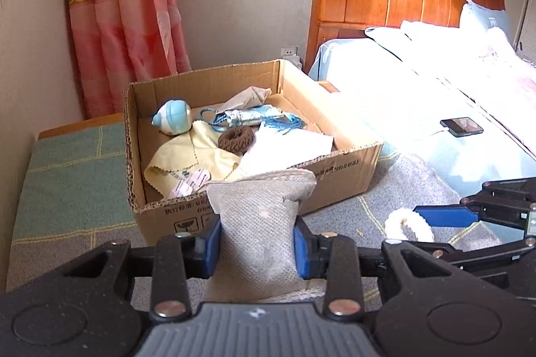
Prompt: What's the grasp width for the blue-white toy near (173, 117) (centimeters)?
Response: 4.9 cm.

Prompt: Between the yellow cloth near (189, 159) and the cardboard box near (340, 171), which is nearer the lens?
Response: The cardboard box.

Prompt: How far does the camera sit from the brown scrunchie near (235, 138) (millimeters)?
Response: 364 mm.

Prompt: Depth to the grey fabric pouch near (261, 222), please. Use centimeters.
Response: 13.4 cm.

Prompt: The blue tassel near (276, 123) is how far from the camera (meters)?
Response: 0.388 m.

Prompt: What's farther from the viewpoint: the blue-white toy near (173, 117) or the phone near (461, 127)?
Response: The phone.

